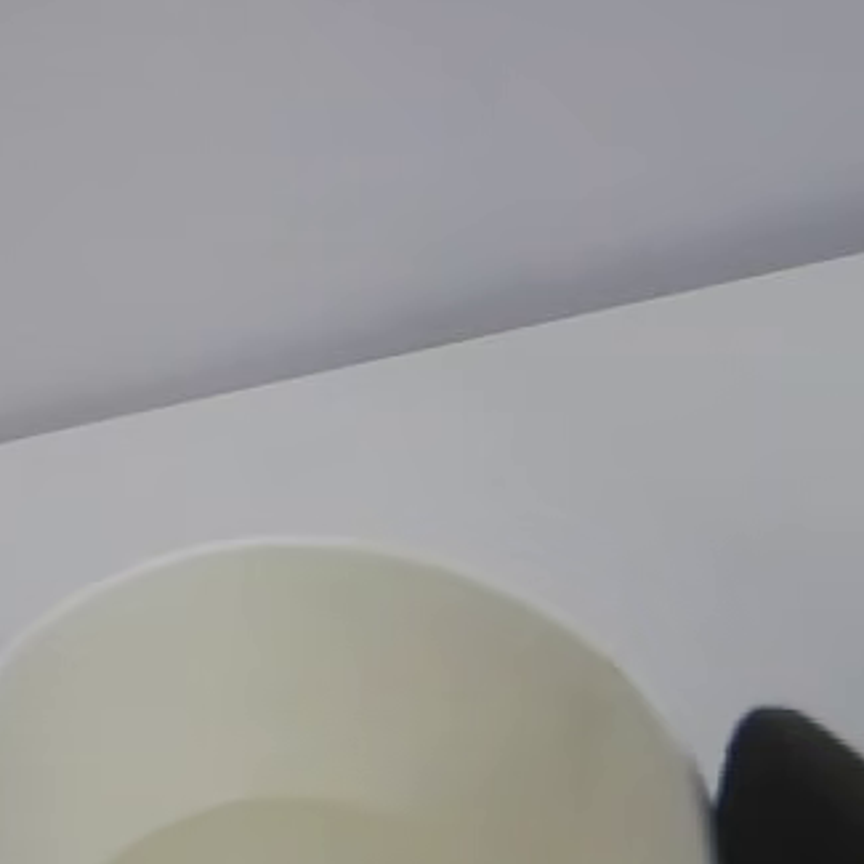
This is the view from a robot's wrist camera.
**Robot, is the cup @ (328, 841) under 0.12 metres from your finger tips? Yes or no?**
yes

